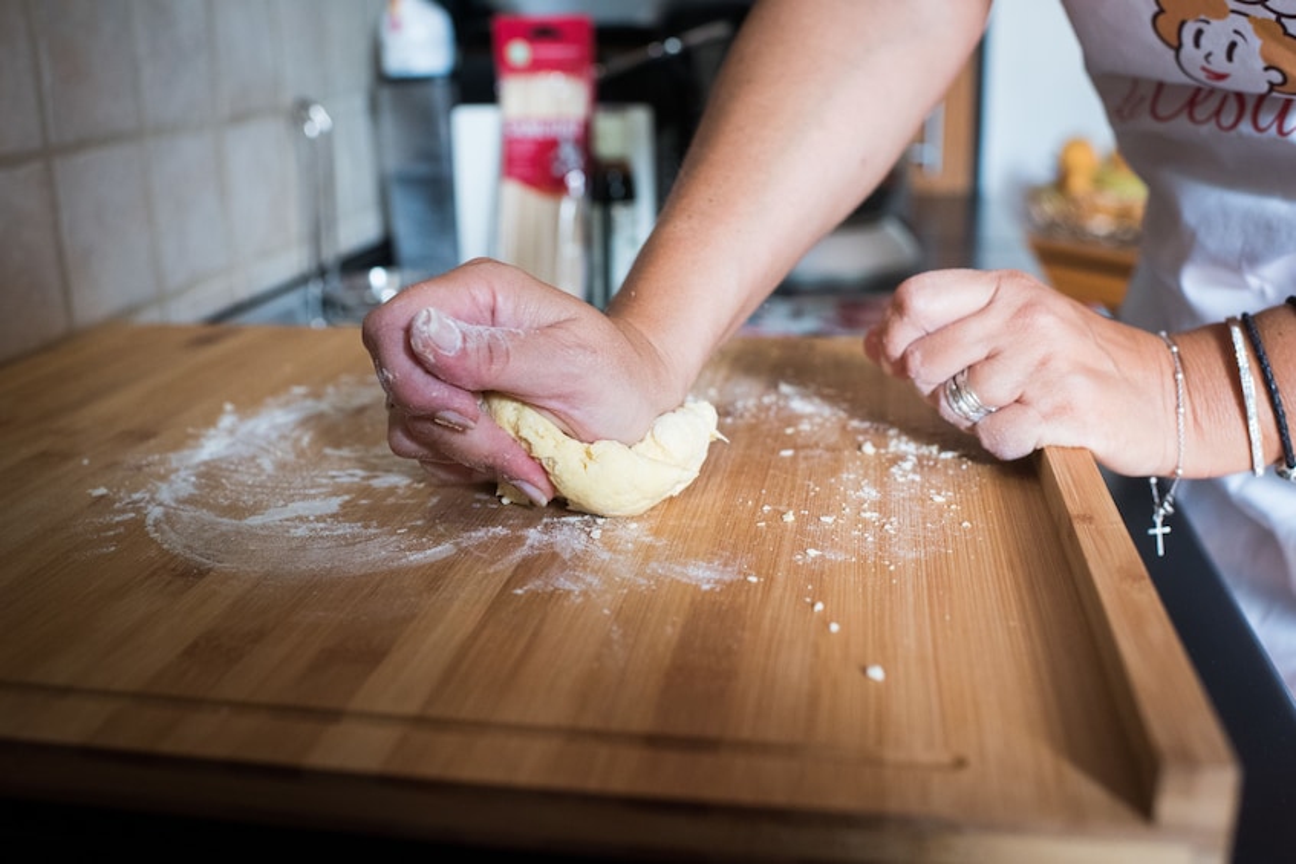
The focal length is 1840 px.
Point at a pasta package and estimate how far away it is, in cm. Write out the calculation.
Position in the image: (543, 144)
Opposite edges: (543, 16), (547, 282)
Apparent span = sqrt((547 - 543)^2 + (282 - 16)^2) = 266 px
Physical span ≈ 25.0 cm
Depth = focal length * physical span / apparent span = 1840 * 25.0 / 266 = 172.9 cm
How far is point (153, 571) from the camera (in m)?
0.96
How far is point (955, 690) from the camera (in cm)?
84.1
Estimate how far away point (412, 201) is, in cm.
189.6
